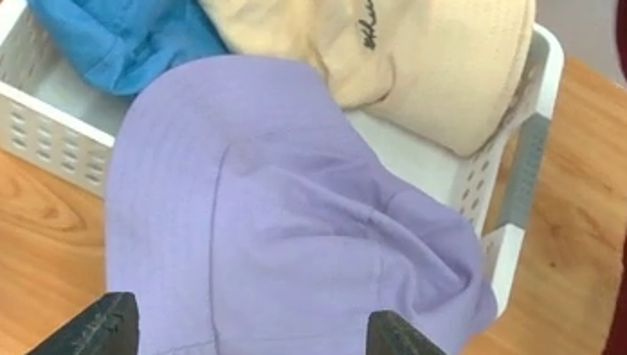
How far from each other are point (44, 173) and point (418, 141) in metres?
0.246

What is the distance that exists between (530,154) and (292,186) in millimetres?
151

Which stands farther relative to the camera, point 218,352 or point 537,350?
point 537,350

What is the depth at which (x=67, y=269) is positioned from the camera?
0.420m

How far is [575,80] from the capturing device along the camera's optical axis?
2.026 ft

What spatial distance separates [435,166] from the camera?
53.1 cm

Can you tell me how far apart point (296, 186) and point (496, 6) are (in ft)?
0.613

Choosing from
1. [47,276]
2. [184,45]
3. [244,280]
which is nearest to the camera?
[244,280]

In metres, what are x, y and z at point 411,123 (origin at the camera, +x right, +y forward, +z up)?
(0.063, 0.517, 0.034)

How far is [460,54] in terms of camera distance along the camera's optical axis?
491 mm

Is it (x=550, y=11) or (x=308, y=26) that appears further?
(x=550, y=11)

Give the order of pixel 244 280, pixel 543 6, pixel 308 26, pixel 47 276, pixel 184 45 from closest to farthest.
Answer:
1. pixel 244 280
2. pixel 47 276
3. pixel 184 45
4. pixel 308 26
5. pixel 543 6

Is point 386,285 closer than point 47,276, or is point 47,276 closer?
point 386,285

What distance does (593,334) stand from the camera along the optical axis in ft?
1.710

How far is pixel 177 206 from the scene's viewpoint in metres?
0.362

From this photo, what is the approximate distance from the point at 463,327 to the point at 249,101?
176 millimetres

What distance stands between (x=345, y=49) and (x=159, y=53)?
5.03 inches

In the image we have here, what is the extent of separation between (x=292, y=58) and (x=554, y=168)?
20.9cm

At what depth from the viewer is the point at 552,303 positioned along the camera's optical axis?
0.521 m

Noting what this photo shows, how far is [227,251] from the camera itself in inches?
14.21

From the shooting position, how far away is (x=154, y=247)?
14.18 inches

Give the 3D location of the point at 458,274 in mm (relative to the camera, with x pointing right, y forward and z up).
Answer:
(71, 389, -49)

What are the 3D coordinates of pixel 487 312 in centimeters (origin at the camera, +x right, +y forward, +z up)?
(8.7, 39.5, -6.8)
